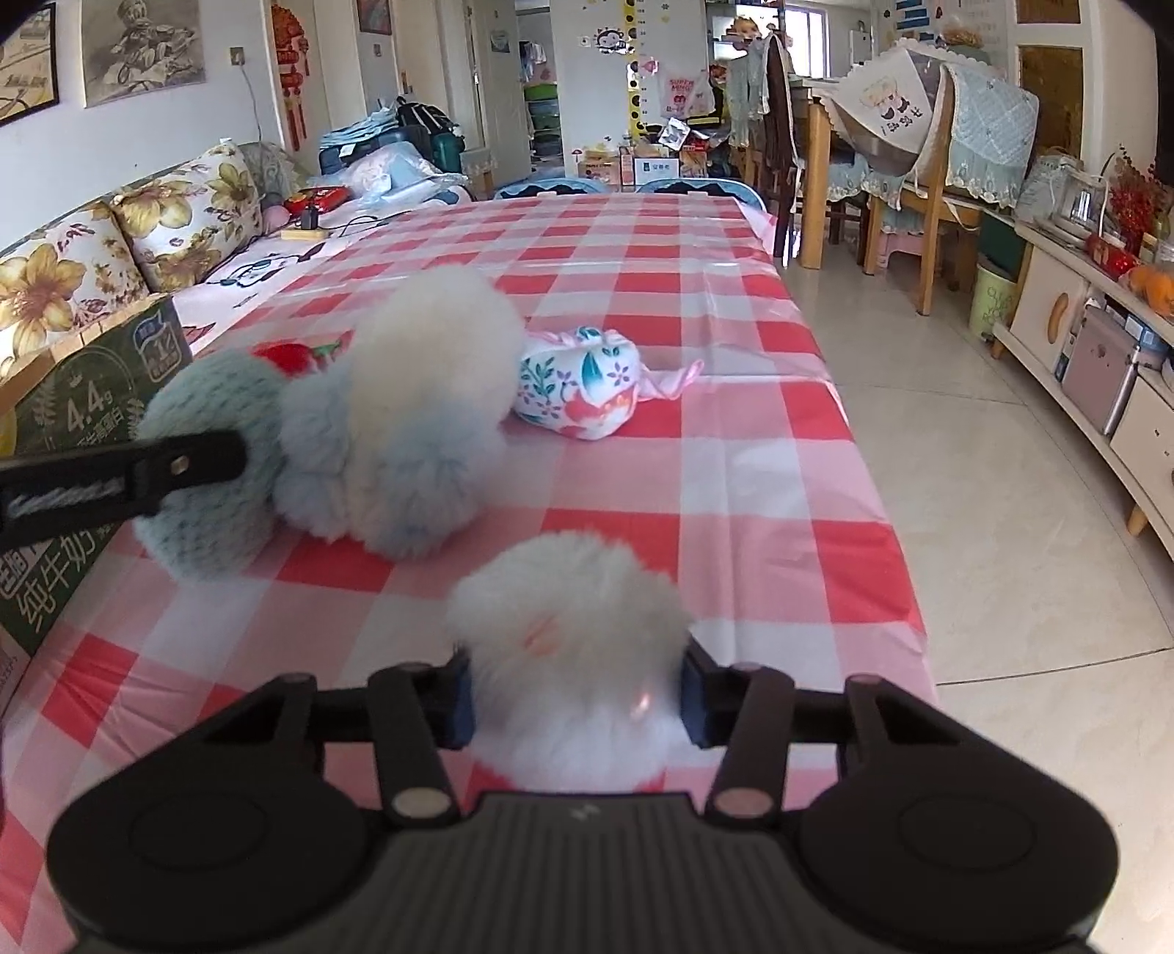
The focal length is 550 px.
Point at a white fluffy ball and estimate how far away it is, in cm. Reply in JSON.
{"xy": [569, 661], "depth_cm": 9.7}
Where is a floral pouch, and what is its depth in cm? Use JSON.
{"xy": [580, 393], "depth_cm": 22.2}
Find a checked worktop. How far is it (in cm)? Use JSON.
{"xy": [734, 470], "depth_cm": 21.9}
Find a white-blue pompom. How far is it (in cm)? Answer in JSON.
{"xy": [412, 426], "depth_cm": 17.3}
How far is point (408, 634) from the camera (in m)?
0.170
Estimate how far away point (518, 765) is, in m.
0.100
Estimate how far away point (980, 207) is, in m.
1.070
